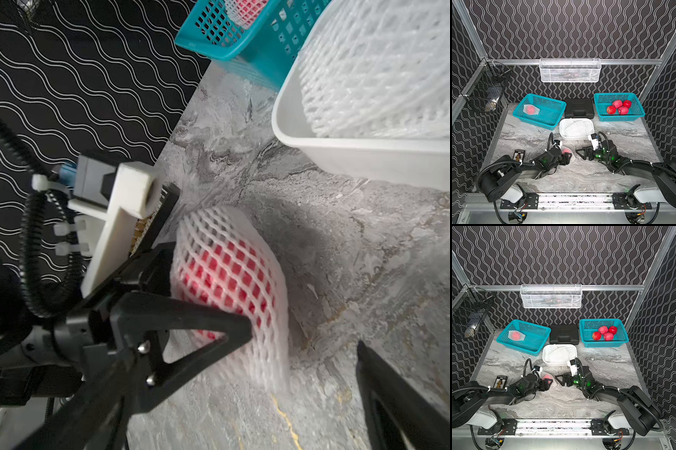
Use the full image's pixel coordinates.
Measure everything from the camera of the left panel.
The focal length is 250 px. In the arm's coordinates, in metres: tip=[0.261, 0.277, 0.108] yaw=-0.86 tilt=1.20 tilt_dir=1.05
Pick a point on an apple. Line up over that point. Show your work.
Apple: pixel (223, 273)
Spot straight below the gripper: (353, 383)
Gap right in the picture ≈ -0.039 m
Gap up in the picture ≈ 0.052 m
Picture right, in the arm's axes = (cos(yaw), sin(yaw)) = (cos(-0.86), sin(-0.86)) = (0.652, -0.758)
Picture up, in the arm's axes = (-sin(yaw), cos(yaw)) = (0.758, 0.652)
Move = gap right × picture right + gap up × picture up = -0.039 × (0.652, -0.758) + 0.052 × (0.758, 0.652) = (0.014, 0.063) m
New position = tip + move = (0.261, 0.277) + (0.014, 0.063) = (0.275, 0.340) m
Distance to move = √(0.014² + 0.063²) = 0.065 m
Lined up before the move (within 0.02 m)? 0.065 ≥ 0.02, so no
